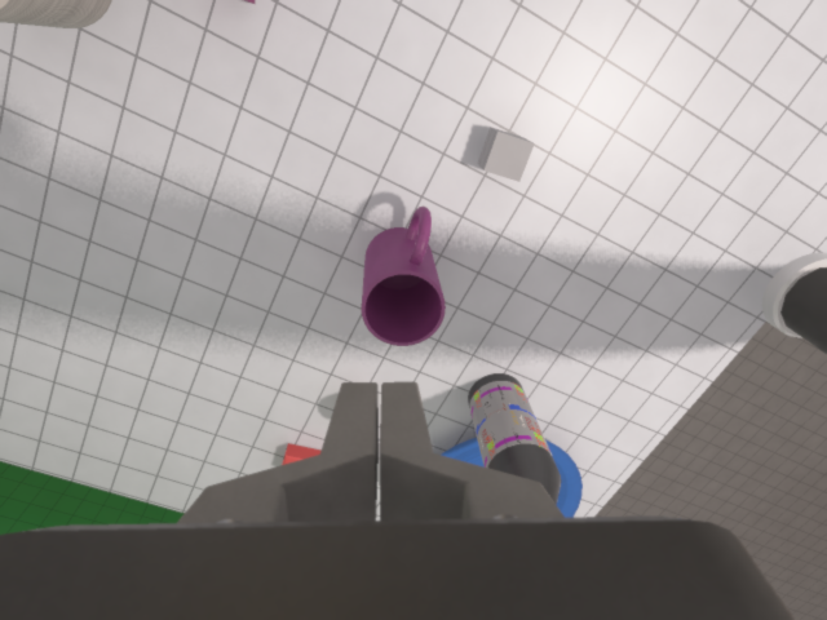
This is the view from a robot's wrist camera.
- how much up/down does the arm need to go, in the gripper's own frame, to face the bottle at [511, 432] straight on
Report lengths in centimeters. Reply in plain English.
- It's 24.5 cm down.
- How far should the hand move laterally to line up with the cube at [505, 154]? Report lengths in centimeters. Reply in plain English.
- Something like 9.7 cm right.
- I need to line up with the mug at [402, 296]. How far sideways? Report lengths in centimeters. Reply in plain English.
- Something like 1.0 cm right.
